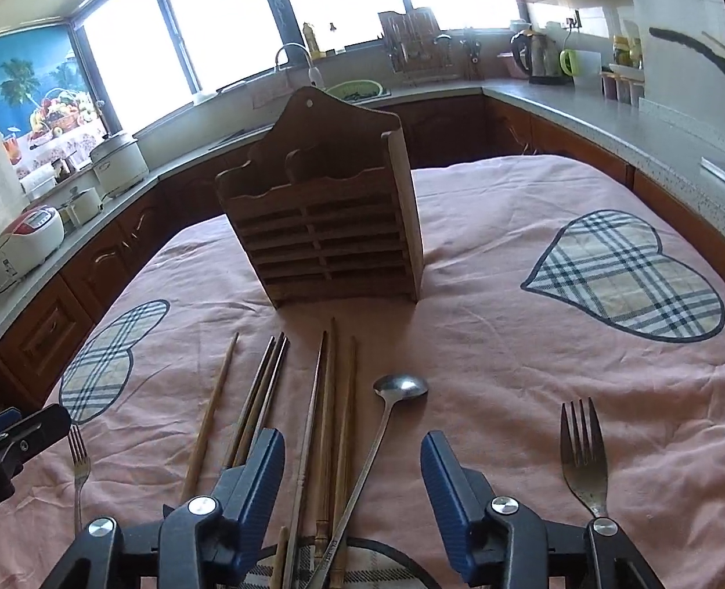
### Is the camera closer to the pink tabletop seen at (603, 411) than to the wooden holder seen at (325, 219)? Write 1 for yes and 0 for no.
1

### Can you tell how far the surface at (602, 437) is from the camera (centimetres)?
Approximately 15.0 centimetres

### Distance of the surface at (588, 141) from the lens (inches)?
Approximately 19.7 inches

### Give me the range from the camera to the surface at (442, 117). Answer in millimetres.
Approximately 1158 millimetres

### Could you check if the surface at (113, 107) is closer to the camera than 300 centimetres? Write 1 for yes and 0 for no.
1

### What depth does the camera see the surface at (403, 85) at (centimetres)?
Approximately 145.0 centimetres

